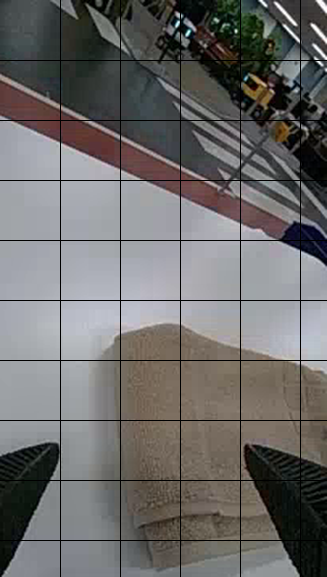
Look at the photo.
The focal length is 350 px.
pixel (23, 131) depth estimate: 0.46 metres
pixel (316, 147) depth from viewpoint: 8.14 metres
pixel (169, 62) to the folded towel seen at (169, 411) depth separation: 6.78 metres
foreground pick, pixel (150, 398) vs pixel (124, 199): pixel (150, 398)
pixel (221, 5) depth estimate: 8.66 metres
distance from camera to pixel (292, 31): 8.50 metres
